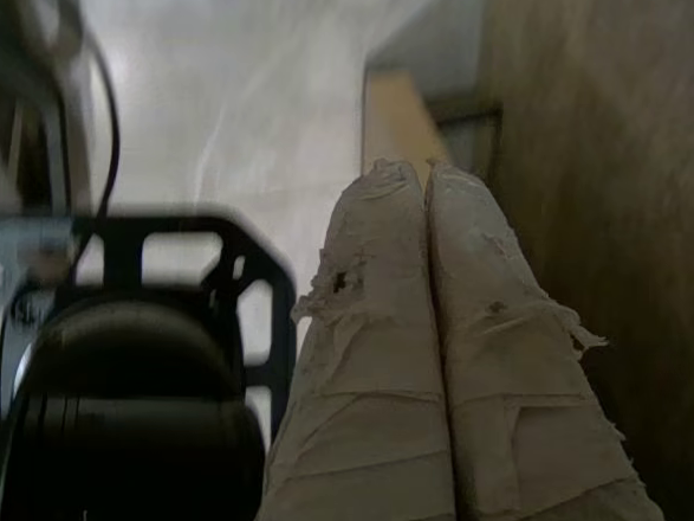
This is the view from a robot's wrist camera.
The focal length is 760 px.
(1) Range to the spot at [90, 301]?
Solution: Approx. 302 mm.
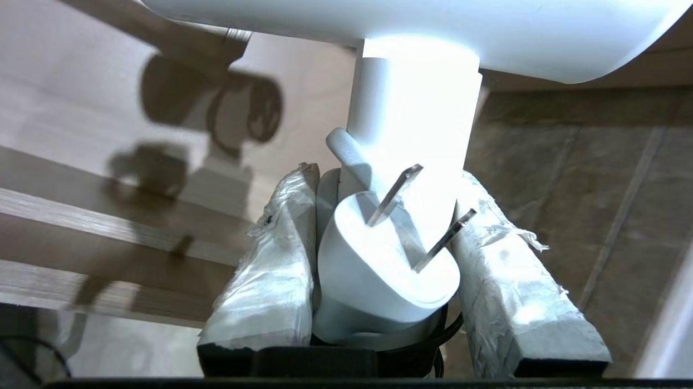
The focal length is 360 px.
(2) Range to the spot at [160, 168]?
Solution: Approx. 385 mm.
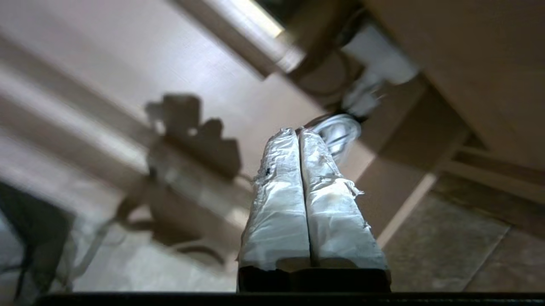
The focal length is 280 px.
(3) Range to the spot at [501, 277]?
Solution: Approx. 342 mm.
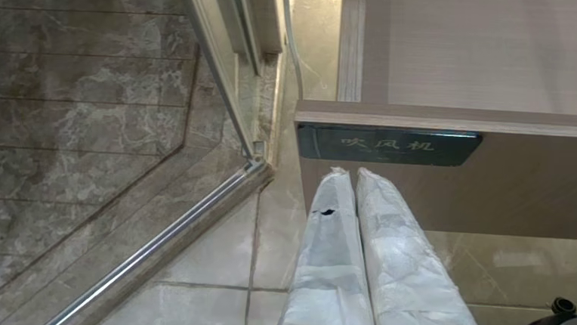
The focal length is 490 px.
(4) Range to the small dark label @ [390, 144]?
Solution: Approx. 266 mm.
